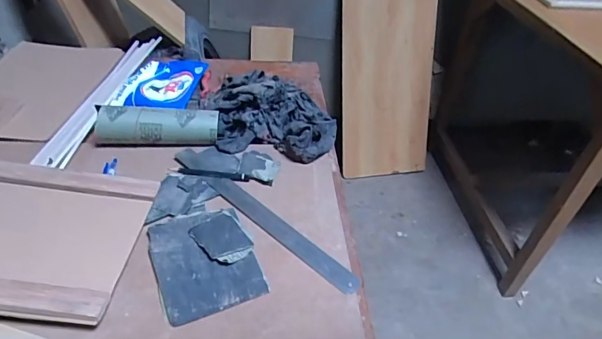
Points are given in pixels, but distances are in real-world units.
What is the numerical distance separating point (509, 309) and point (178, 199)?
48.12 inches

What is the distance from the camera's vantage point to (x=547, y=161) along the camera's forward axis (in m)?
1.994

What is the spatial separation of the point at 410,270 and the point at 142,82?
107.8 cm

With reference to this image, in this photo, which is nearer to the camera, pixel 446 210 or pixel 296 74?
pixel 296 74

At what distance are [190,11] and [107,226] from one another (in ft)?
4.130

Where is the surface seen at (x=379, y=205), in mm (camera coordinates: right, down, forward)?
(305, 141, 1705)

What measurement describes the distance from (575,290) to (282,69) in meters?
1.277

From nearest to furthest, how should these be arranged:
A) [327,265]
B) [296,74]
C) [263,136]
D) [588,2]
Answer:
[327,265]
[263,136]
[296,74]
[588,2]

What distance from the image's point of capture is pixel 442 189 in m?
1.827

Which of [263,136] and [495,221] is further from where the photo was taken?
[495,221]

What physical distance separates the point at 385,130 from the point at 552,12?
0.754 m

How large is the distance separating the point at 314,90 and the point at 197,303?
1.694 ft

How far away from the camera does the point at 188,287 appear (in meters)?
0.485

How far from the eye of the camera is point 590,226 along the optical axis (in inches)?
69.46

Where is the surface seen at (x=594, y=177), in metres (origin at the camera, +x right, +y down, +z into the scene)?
(0.744, 0.021, 1.112)

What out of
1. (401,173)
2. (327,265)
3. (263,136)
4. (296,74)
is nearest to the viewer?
(327,265)

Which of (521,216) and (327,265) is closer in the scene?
(327,265)

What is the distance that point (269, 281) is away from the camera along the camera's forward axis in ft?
1.643

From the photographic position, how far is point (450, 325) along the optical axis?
1330mm

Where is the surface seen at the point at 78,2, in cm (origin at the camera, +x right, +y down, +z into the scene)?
(-52.0, -39.0, 102.6)

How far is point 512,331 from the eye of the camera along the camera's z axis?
52.62 inches

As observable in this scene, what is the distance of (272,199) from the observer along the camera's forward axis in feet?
1.976

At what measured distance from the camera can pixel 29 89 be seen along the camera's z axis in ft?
3.037
